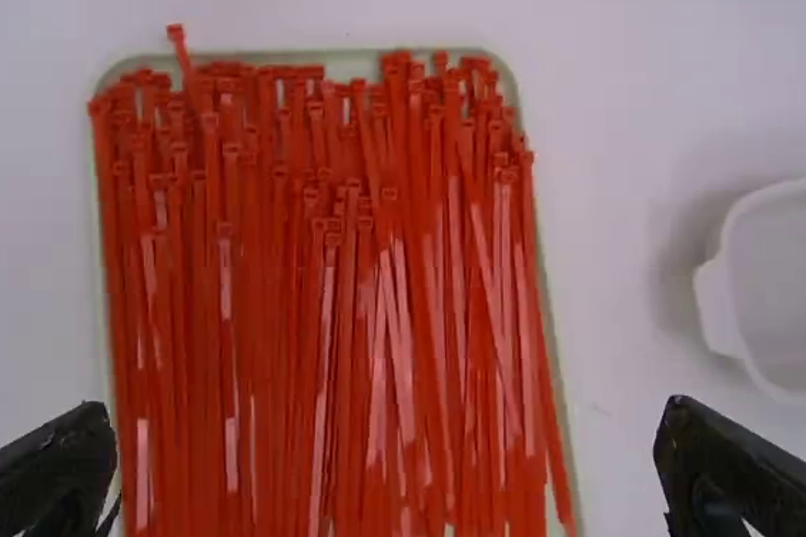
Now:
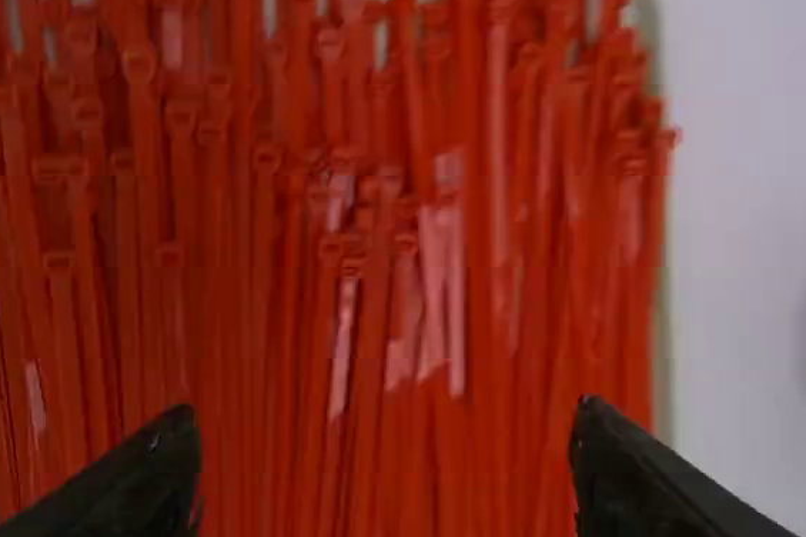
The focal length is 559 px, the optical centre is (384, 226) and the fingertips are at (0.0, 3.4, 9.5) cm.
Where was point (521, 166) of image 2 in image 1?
[435, 177]
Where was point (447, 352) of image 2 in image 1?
[396, 288]
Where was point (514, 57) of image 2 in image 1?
[425, 113]
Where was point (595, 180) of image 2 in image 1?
[484, 184]
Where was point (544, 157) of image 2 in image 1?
[450, 172]
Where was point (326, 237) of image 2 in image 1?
[316, 219]
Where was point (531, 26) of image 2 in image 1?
[435, 95]
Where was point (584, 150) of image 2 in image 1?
[475, 167]
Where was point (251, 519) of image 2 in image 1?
[273, 392]
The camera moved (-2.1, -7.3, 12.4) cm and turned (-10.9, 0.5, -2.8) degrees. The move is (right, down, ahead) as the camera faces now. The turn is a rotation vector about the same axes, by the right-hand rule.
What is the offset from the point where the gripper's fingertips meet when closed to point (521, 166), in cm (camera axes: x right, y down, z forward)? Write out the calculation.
In image 1: (435, 177)
Lens distortion: small
With the camera's turn undone = (435, 177) rotated by (10.9, -0.5, 2.8) degrees = (437, 69)
Shift in y = 69 - 166 = -97 px
Pixels from centre = 69 - 226 = -157 px
Depth = (focal length · move down - pixels from centre · move ahead) / shift = (559 · (-7.3) - (-157) · 12.4) / (-97) = (-4080.7 - (-1946.8)) / (-97) = -2133.9 / (-97) = 22.0 cm
Right of the camera = (x - centre x) · depth / focal length = (521 - 384) · 22.0 / 559 = 5.4 cm
Down from the camera = (y - centre y) · depth / focal length = (166 - 226) · 22.0 / 559 = -2.4 cm
Offset = (right, down, depth) - fingertips = (5.4, -2.4, 22.0) - (0.0, 3.4, 9.5) = (5.4, -5.8, 12.5) cm
Between the fingers? no
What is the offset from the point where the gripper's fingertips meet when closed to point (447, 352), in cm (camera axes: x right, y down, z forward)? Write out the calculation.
In image 1: (396, 288)
Lens distortion: small
With the camera's turn undone = (396, 288) rotated by (10.9, -0.5, 2.8) degrees = (391, 182)
Shift in y = 182 - 352 = -170 px
Pixels from centre = 182 - 226 = -44 px
Depth = (focal length · move down - pixels from centre · move ahead) / shift = (559 · (-7.3) - (-44) · 12.4) / (-170) = (-4080.7 - (-545.6)) / (-170) = -3535.1 / (-170) = 20.8 cm
Right of the camera = (x - centre x) · depth / focal length = (447 - 384) · 20.8 / 559 = 2.3 cm
Down from the camera = (y - centre y) · depth / focal length = (352 - 226) · 20.8 / 559 = 4.7 cm
Offset = (right, down, depth) - fingertips = (2.3, 4.7, 20.8) - (0.0, 3.4, 9.5) = (2.3, 1.3, 11.3) cm
Between the fingers? no
